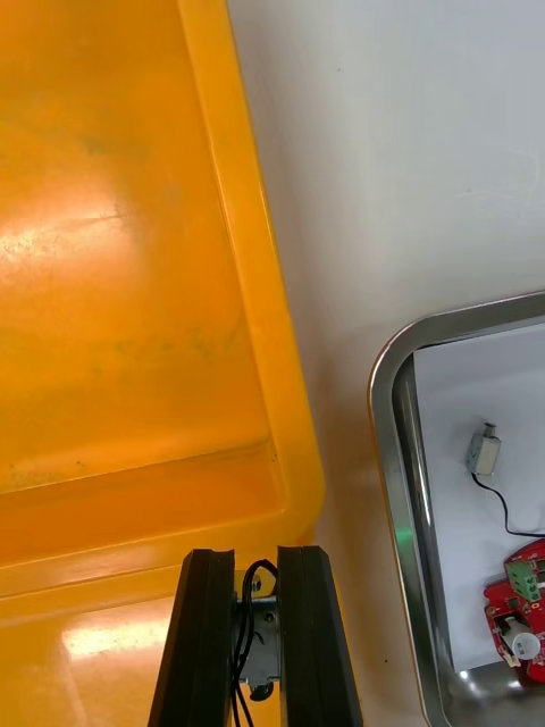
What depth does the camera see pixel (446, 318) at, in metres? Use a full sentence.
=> The distance from the camera to pixel (446, 318) is 0.20m.
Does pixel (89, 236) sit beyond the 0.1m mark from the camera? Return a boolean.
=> true
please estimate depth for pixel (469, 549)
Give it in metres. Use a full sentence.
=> The scene depth at pixel (469, 549) is 0.26m.
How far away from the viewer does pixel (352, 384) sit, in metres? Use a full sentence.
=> Pixel (352, 384) is at a depth of 0.24m.
